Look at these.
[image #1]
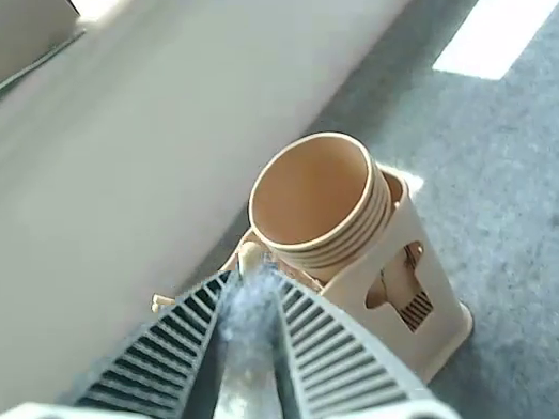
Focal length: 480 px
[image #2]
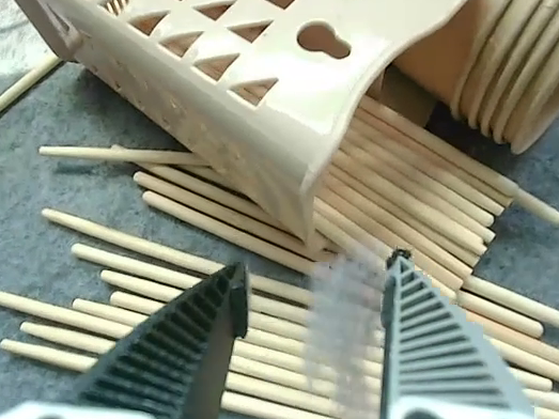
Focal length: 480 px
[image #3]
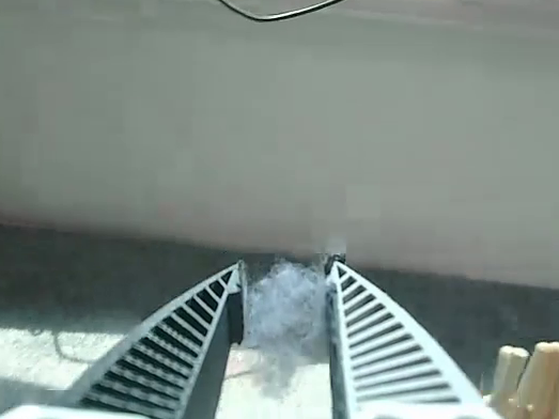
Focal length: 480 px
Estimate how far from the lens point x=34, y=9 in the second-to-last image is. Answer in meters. 0.202 metres.
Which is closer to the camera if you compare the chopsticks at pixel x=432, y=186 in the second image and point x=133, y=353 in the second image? Point x=133, y=353 in the second image.
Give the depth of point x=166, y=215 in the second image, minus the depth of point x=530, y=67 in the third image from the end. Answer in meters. -0.267 metres.
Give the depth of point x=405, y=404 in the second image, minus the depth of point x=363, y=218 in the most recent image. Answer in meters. -0.353 metres.
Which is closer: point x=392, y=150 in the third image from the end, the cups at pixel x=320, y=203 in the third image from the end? The cups at pixel x=320, y=203 in the third image from the end.
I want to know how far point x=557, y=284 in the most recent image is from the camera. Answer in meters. 0.466 metres.
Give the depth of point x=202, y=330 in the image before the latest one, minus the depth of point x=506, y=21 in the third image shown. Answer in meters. -0.175 metres.
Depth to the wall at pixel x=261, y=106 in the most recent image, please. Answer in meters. 0.359 metres.
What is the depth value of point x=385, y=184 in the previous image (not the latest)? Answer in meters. 0.198 metres.
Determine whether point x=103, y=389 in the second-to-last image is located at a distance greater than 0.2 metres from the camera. No.
